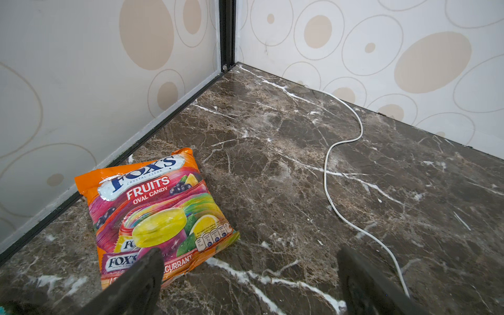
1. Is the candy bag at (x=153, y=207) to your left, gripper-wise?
yes
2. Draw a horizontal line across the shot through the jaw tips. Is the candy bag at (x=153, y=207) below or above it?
above
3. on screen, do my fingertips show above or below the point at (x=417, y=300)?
above
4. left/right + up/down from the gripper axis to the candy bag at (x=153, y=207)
left 102 mm, down 42 mm
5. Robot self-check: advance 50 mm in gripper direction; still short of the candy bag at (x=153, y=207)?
yes
